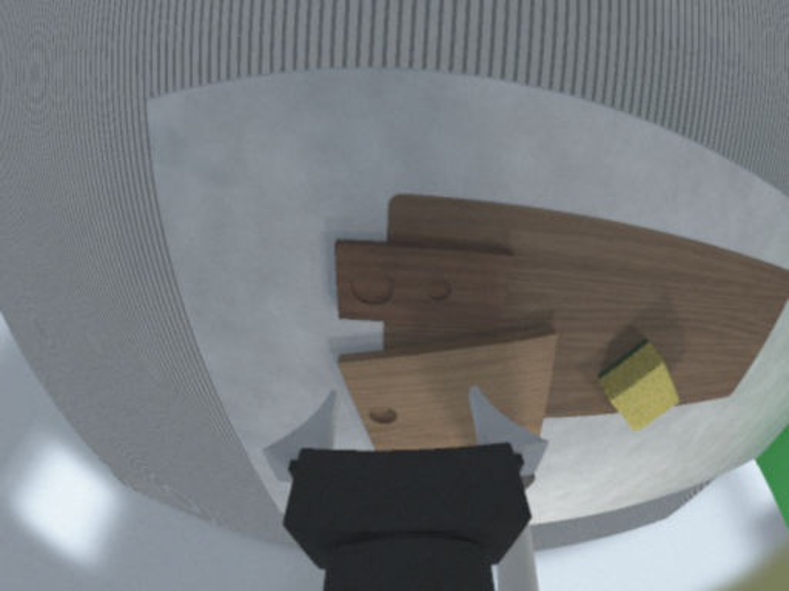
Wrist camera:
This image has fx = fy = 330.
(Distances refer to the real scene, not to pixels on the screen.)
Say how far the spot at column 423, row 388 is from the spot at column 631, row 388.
22 cm
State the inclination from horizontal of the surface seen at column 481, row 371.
0 degrees
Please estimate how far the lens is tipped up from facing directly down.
32 degrees
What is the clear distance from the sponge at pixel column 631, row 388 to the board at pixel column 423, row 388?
6 cm
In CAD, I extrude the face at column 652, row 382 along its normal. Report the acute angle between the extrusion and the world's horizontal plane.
89 degrees
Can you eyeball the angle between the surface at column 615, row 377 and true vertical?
1 degree
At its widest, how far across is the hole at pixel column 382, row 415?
3 cm
